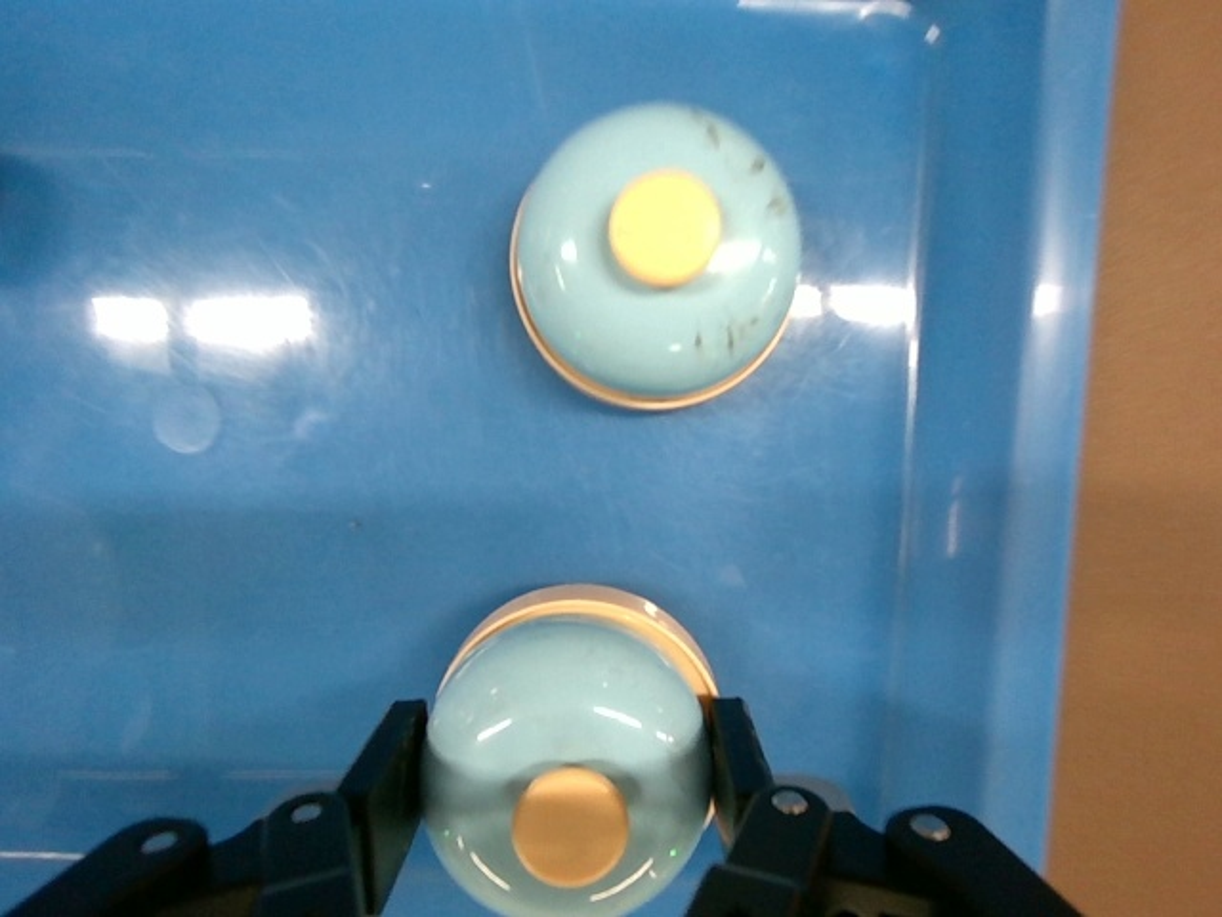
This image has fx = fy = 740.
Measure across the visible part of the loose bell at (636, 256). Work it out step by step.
Real size ≈ 5.7 cm
Endpoints: (512, 256), (799, 256)
Size in the image = 799 − 512 = 287 px
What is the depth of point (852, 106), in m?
0.173
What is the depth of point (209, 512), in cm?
17.5
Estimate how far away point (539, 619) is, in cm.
14.6
